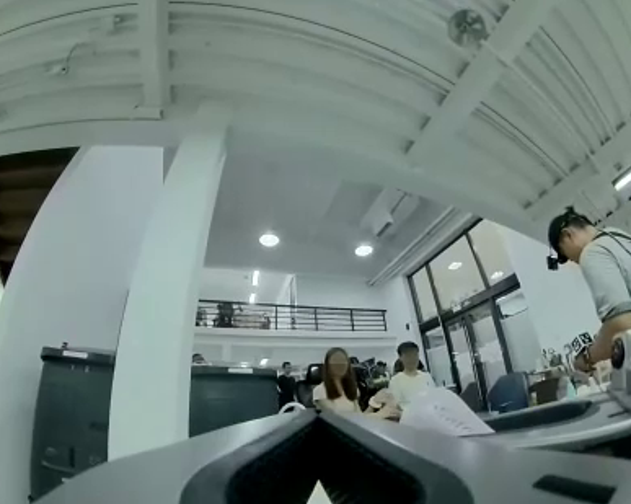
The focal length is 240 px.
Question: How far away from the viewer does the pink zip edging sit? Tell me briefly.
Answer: This photo doesn't show any pink zip edging.

Question: Tell me the distance from the viewpoint to the white column. Tell me briefly.
Answer: Close to 0.67 meters.

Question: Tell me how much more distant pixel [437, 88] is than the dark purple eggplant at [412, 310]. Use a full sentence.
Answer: This image doesn't seem to have a dark purple eggplant in it.

